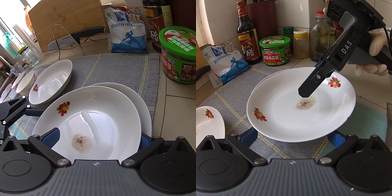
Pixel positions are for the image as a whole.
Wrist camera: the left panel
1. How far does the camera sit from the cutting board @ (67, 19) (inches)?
Close to 12.9 in.
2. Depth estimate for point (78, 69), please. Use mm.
About 341 mm.
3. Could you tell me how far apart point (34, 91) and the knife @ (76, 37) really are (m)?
It's about 0.237 m.
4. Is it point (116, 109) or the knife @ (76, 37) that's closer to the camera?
Point (116, 109), by the look of it.
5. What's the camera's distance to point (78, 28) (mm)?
I'd say 336 mm.
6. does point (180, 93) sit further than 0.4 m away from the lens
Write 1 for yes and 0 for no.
0
